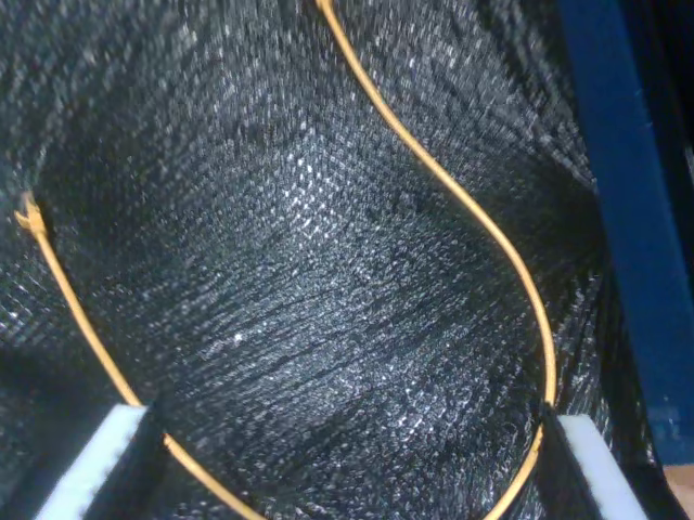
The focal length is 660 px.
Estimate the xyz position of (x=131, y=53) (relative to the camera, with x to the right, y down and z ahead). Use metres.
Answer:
(-0.175, -0.160, 0.521)

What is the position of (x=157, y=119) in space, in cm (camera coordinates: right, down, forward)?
(-15.0, -10.5, 50.6)

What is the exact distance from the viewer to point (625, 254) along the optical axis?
1.563ft

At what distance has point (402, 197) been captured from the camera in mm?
493

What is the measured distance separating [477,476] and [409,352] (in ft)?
0.296

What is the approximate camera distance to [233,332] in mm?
456

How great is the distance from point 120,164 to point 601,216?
35.8 centimetres

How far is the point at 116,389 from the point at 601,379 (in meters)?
0.326

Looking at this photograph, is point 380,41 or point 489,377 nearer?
point 489,377

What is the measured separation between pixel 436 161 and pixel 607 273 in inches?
5.83

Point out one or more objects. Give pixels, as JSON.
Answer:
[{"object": "cable", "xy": [478, 217]}]

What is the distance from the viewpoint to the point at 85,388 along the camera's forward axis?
17.45 inches

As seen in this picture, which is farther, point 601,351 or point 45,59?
point 45,59

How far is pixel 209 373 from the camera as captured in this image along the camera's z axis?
44.7cm

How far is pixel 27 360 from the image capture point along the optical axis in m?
0.449

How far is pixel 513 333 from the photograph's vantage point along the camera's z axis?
1.508 ft

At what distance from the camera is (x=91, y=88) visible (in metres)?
0.512
